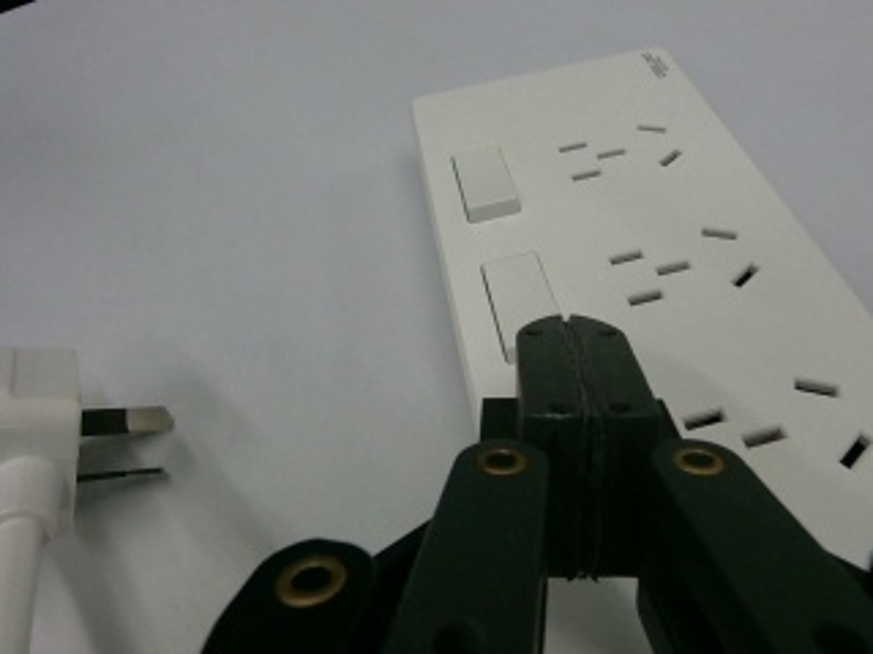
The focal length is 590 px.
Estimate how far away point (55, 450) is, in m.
0.115
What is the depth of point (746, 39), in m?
0.233
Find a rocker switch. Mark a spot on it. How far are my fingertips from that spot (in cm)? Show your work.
Where the fingertips would meet: pixel (561, 372), depth ≈ 11.2 cm
Rocker switch: pixel (519, 303), depth ≈ 13.2 cm
Ahead = object depth - fingertip depth = 13.2 - 11.2 = 2.0 cm
Right of the fingertips ≈ -0.8 cm
Down from the fingertips ≈ -1.4 cm
Total distance = √(ahead² + right² + down²) = √(2.0² + (-0.8)² + (-1.4)²) = 2.6 cm
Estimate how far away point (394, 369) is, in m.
0.155
